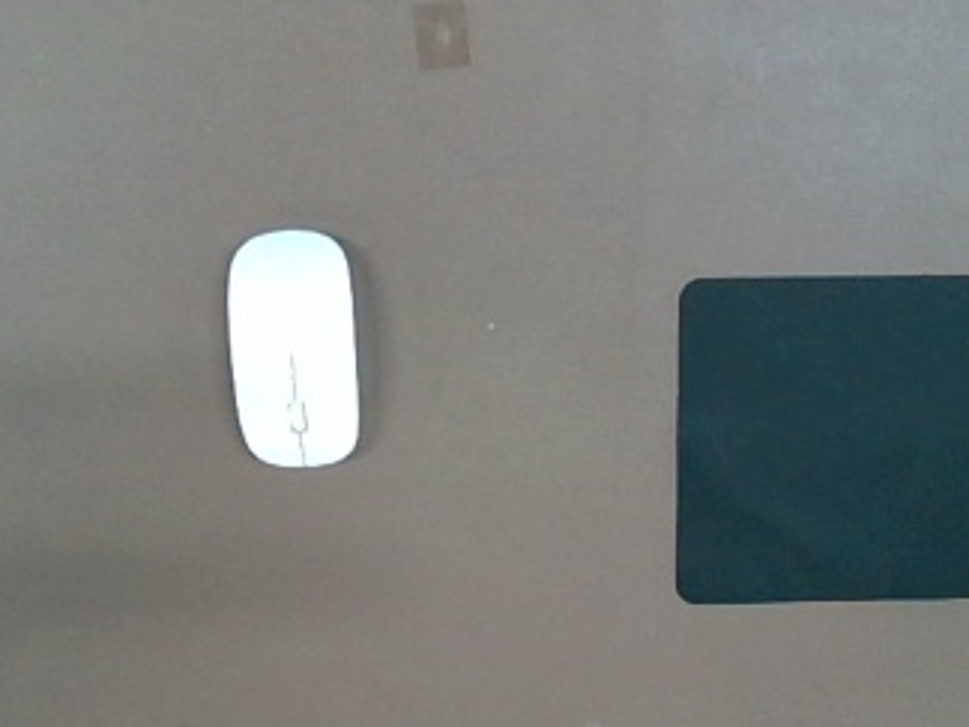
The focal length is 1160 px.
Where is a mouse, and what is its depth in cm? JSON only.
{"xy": [288, 297], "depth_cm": 53.9}
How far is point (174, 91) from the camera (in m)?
0.538
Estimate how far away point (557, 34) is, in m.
0.535
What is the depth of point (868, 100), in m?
0.541
